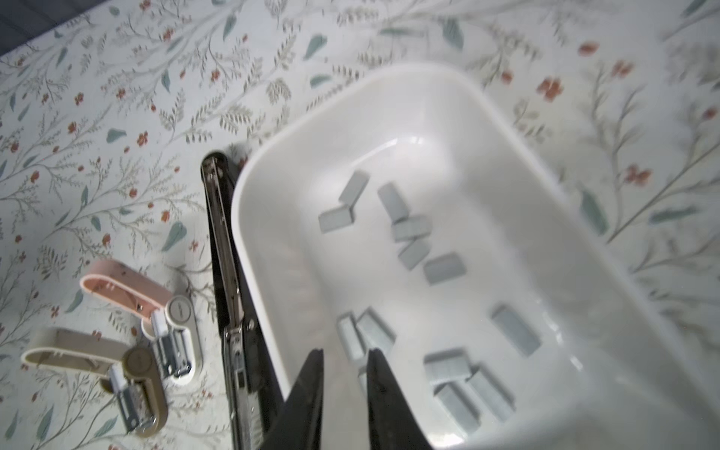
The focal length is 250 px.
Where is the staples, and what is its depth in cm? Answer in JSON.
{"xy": [443, 269], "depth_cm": 17.6}
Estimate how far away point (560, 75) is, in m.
0.187
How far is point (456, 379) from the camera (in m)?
0.162
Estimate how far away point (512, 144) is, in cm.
14.5
